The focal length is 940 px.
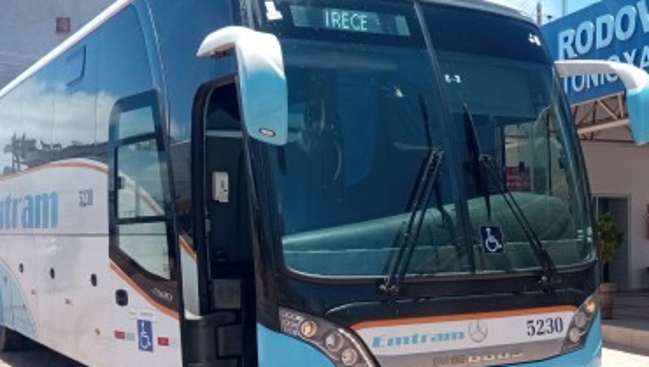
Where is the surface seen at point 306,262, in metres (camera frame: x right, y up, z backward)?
(-0.11, -0.46, -5.47)

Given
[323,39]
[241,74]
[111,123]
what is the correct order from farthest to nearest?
1. [111,123]
2. [323,39]
3. [241,74]

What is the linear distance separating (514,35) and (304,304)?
8.47ft

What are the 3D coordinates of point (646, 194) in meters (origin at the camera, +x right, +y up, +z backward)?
(7.32, -0.23, -20.85)

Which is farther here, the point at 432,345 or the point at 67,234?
the point at 67,234

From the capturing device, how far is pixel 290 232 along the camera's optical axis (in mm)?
5520

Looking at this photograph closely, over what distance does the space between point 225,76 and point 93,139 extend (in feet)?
9.02

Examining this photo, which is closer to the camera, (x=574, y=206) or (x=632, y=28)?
(x=574, y=206)

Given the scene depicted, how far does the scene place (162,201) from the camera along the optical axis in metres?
6.77

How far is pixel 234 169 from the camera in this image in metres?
6.59

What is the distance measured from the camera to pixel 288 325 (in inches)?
215

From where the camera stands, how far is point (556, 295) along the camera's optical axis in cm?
610

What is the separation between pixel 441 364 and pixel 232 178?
1997mm

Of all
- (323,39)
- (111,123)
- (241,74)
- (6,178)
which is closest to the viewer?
(241,74)

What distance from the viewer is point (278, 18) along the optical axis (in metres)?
5.89

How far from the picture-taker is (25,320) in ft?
37.9

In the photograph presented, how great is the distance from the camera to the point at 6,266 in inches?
493

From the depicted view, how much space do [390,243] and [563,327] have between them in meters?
1.46

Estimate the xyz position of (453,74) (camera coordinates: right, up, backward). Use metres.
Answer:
(0.85, 0.72, -6.16)

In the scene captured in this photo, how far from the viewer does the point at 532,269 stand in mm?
6002

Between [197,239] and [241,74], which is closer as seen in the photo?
[241,74]

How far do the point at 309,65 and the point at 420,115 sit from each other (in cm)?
76

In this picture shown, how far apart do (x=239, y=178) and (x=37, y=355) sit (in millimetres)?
8108
